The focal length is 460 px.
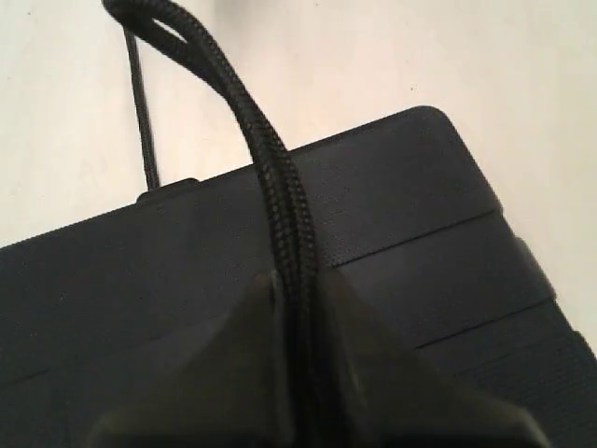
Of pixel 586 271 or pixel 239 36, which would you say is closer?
pixel 586 271

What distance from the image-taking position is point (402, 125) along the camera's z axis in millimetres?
206

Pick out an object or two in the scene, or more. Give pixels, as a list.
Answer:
- doubled black cord [266,159]

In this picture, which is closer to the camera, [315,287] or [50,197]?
[315,287]

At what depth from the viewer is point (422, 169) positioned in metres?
0.195

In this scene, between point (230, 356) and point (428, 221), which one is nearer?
point (230, 356)

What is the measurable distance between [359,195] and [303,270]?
0.085m

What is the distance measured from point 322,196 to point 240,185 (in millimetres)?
36

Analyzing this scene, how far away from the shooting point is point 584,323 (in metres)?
0.221

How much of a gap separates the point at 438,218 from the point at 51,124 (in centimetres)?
27.4

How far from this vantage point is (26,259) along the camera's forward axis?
197mm

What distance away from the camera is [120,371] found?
6.79 inches

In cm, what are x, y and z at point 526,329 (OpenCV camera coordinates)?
(8.1, 4.4, 16.2)

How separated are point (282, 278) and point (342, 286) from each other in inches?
0.59

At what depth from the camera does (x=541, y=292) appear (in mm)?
167

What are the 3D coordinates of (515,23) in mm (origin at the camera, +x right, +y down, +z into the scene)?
(144, -118, 305)

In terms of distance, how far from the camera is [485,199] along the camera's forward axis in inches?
7.34

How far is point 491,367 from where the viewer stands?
15.9cm
